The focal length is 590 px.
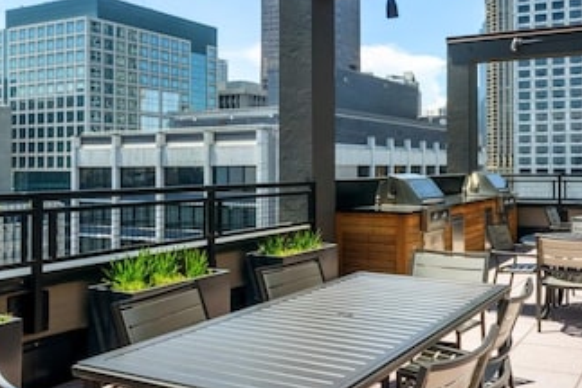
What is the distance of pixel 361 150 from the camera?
65088mm

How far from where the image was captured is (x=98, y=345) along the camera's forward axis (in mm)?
3997

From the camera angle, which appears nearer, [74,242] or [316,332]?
[316,332]

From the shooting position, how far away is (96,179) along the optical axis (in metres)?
73.0

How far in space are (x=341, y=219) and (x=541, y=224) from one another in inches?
162

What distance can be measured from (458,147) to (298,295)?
6.96 m

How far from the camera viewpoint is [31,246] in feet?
12.3

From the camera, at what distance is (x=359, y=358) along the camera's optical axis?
200 cm

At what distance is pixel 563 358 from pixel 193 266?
2.63m

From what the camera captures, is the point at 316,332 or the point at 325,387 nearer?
the point at 325,387

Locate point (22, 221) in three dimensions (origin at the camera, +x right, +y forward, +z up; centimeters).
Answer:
(-151, 380, -14)

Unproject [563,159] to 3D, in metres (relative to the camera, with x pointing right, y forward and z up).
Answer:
(28.89, 58.92, 3.57)

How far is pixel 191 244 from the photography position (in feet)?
15.8

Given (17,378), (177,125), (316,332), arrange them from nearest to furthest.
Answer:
(316,332) → (17,378) → (177,125)

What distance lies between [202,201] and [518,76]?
60237 mm

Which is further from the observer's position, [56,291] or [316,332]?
[56,291]

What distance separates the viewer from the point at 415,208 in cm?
630

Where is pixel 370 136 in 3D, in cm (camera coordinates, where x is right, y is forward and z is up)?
(924, 6690, 663)

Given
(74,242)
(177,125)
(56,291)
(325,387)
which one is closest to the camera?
(325,387)

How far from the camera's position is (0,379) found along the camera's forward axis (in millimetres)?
1700

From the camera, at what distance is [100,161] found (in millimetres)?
70593

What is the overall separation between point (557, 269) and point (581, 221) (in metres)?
1.43

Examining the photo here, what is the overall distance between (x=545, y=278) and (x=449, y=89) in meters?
5.58
